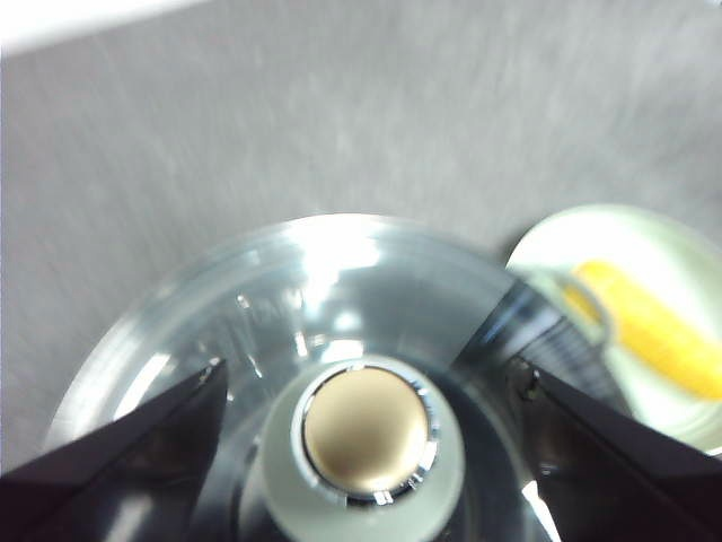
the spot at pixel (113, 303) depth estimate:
15 inches.
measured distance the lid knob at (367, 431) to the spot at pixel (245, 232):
12 inches.
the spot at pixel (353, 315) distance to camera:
11 inches.
